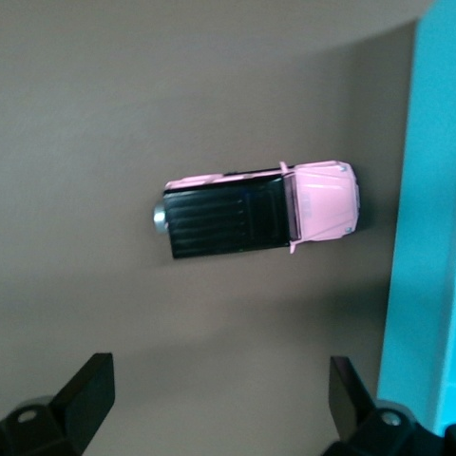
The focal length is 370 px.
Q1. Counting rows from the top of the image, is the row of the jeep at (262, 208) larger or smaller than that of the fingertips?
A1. smaller

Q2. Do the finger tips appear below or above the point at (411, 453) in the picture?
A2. above

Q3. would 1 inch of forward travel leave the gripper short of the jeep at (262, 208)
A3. yes

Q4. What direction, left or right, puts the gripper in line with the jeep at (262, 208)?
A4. right

